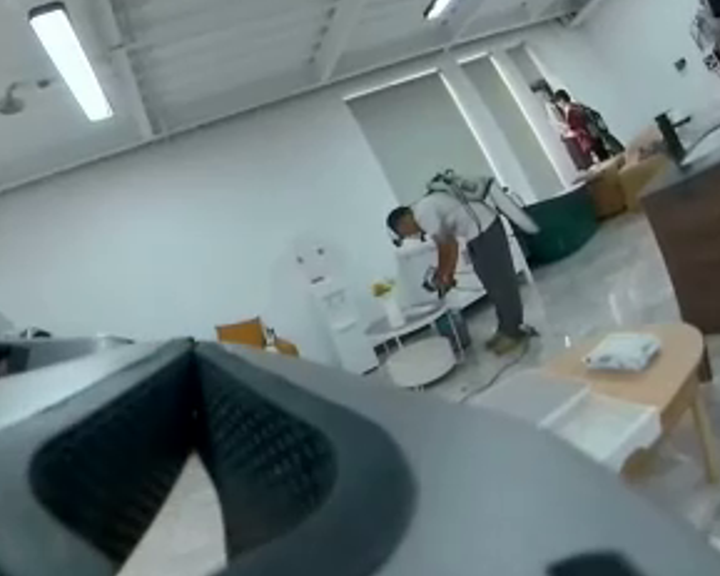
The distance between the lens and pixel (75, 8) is 4.3 ft.
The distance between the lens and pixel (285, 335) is 11.6 ft.
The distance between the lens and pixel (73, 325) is 9.3 ft.
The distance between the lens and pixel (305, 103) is 12.2 ft.
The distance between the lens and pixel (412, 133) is 14.0 ft.
